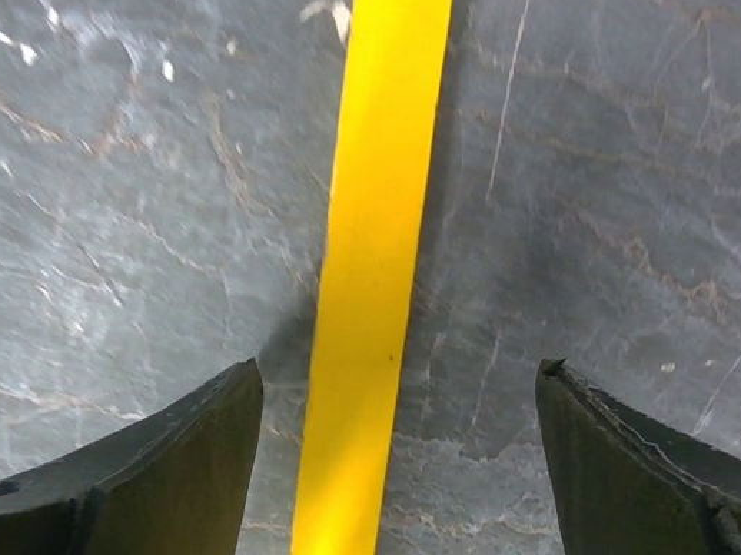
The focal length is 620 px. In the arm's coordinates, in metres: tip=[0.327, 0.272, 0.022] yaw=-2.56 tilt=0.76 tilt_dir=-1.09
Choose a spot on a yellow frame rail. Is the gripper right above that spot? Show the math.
Yellow frame rail: at (351, 445)
Going straight down, the gripper lands at: (395, 368)
Error right in the image ≈ -0.011 m
Error up in the image ≈ -0.020 m
Image right, in the arm's axes = (cos(yaw), sin(yaw)) = (cos(-2.56), sin(-2.56)) = (-0.836, -0.549)
Image up, in the arm's axes = (-sin(yaw), cos(yaw)) = (0.549, -0.836)
Move = error right × image right + error up × image up = -0.011 × (-0.836, -0.549) + (-0.020) × (0.549, -0.836) = (-0.002, 0.023) m
New position = tip + move = (0.327, 0.272) + (-0.002, 0.023) = (0.325, 0.295) m
Length of the move = √((-0.002)² + 0.023²) = 0.023 m
Lined up (within 0.02 m)? 0.023 ≥ 0.02, so no
